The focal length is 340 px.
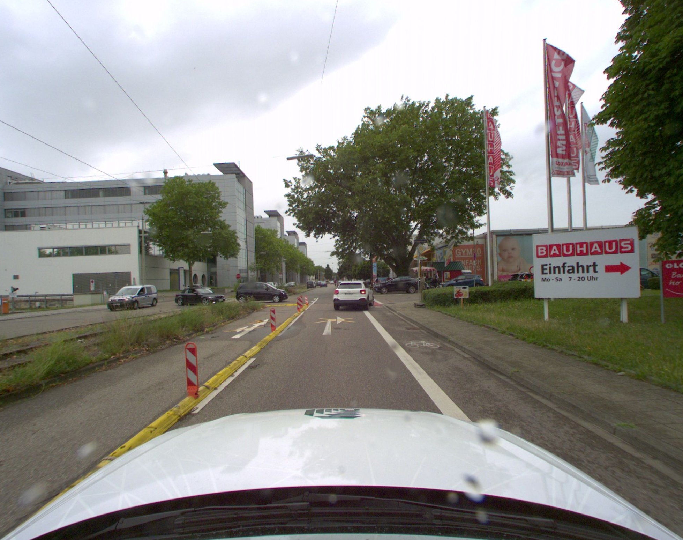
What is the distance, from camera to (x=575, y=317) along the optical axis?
37.7 feet

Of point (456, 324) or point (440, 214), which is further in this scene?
point (440, 214)

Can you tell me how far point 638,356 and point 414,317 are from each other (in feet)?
26.3

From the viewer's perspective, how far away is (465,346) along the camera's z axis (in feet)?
24.5

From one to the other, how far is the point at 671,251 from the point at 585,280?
7.18 meters

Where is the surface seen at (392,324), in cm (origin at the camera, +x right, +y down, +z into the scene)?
(181, 192, 1215)

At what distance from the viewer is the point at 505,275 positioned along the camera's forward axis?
43951mm

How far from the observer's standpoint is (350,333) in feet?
33.1

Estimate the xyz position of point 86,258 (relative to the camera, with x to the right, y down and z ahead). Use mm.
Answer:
(-36999, -1629, 47555)

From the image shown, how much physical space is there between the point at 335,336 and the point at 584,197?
20.8m

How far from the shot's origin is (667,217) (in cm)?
1383

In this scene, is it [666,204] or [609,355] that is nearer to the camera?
[609,355]

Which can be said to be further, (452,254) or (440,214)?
(452,254)

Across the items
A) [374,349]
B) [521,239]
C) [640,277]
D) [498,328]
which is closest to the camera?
[374,349]

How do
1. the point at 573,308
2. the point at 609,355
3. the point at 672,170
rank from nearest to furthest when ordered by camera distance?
the point at 609,355 < the point at 672,170 < the point at 573,308

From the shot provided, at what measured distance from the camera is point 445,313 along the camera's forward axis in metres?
13.6

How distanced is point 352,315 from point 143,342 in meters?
8.73

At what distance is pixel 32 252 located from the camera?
47.5m

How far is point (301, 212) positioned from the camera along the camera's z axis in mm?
37040

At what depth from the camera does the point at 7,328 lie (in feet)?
47.6

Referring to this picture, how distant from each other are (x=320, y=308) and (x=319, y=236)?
71.6 feet

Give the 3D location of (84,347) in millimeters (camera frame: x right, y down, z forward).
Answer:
(-5310, 1590, 6719)

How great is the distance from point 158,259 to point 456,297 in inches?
2029
